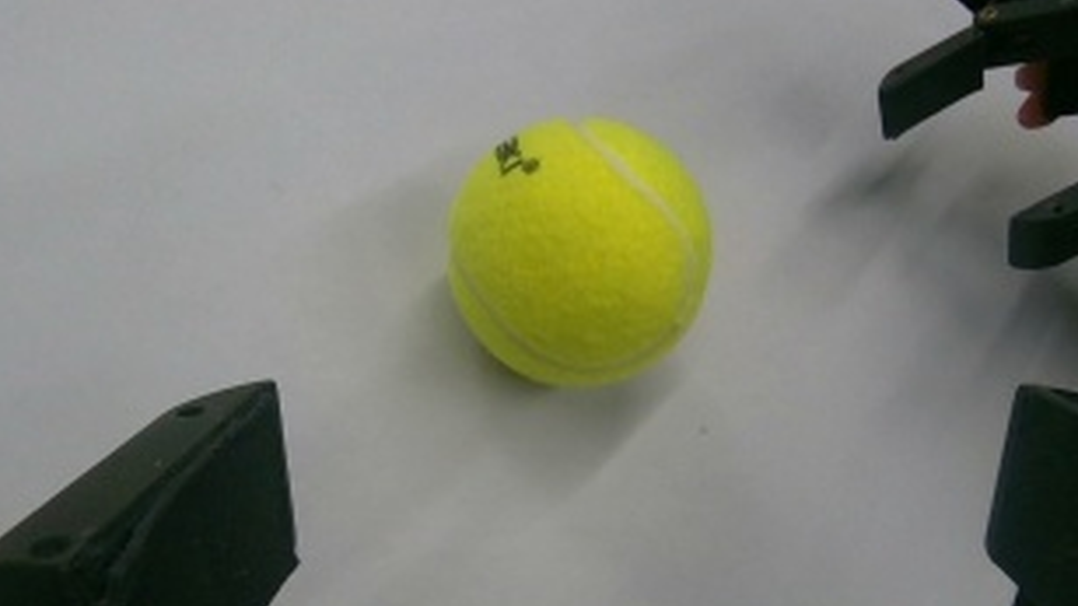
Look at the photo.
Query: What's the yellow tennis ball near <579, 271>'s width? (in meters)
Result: roughly 0.059 m
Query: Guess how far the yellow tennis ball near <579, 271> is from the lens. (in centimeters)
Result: Estimated at 16.3 cm.
